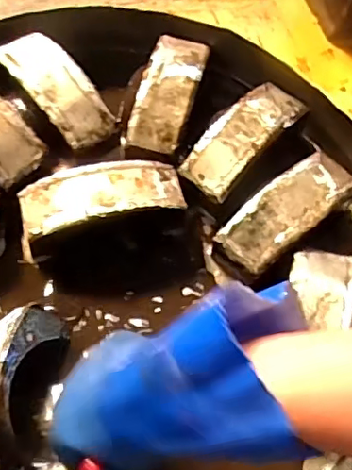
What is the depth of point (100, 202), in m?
0.552
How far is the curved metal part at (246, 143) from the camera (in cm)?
60.8
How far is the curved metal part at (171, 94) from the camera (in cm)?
63.5
